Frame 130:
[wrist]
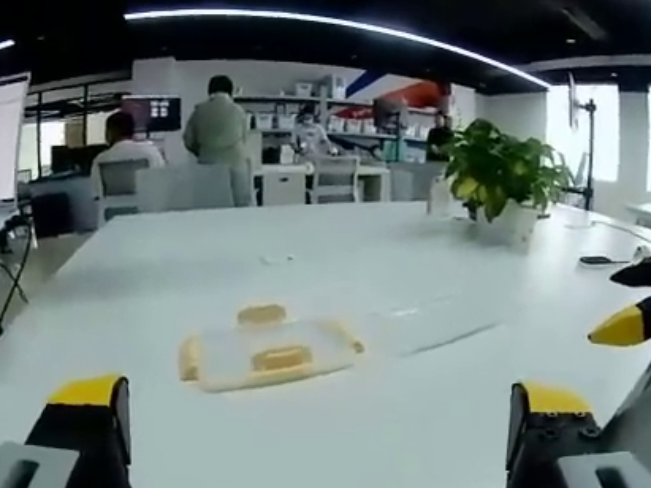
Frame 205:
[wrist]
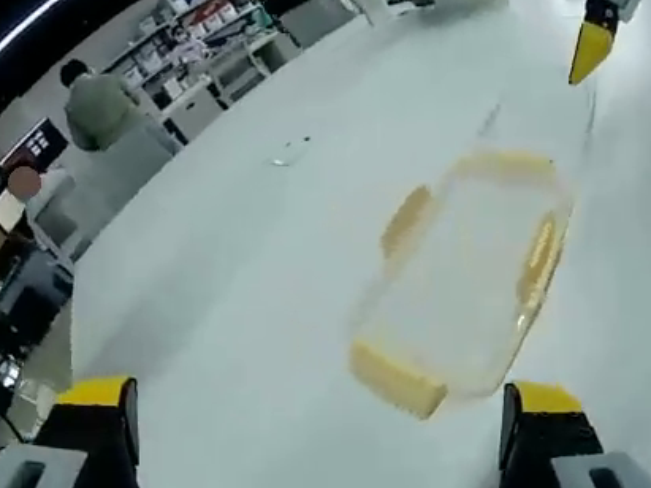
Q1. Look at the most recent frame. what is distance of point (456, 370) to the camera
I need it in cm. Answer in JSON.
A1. {"value_cm": 16.8}

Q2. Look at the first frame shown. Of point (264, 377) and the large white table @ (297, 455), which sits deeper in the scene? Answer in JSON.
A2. {"value": "point (264, 377)"}

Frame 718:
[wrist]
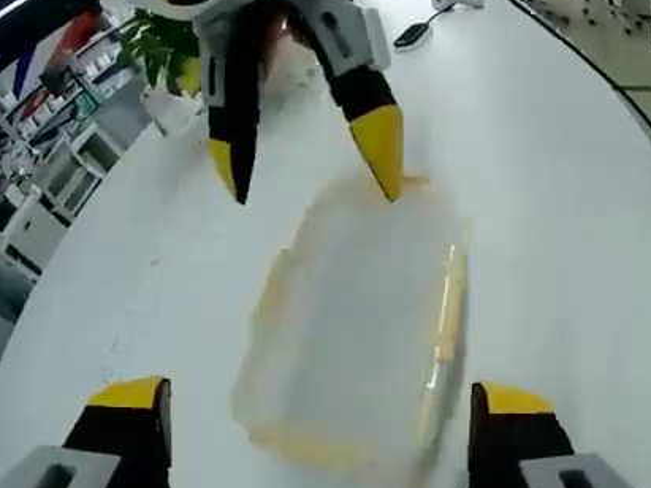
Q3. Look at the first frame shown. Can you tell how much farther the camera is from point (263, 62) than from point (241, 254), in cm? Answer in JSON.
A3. {"value_cm": 506.2}

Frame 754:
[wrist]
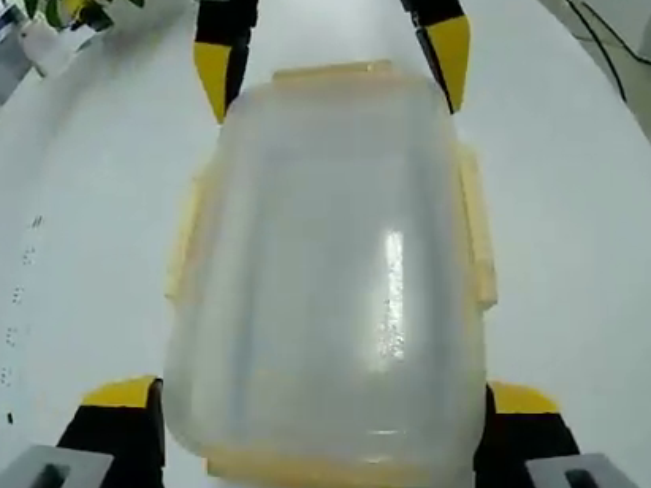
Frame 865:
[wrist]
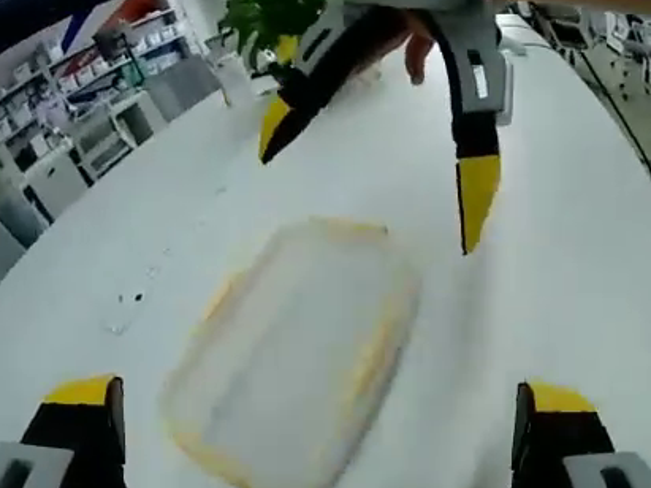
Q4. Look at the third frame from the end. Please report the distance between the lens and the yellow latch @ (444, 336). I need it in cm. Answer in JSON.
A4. {"value_cm": 21.9}

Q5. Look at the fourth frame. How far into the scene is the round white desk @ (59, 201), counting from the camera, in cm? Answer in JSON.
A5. {"value_cm": 27.0}

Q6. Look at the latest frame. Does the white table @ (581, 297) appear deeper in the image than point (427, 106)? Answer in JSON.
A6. {"value": false}

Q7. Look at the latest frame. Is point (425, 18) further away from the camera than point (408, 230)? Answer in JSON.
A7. {"value": false}

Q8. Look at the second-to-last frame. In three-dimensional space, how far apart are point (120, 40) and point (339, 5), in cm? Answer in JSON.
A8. {"value_cm": 40.4}

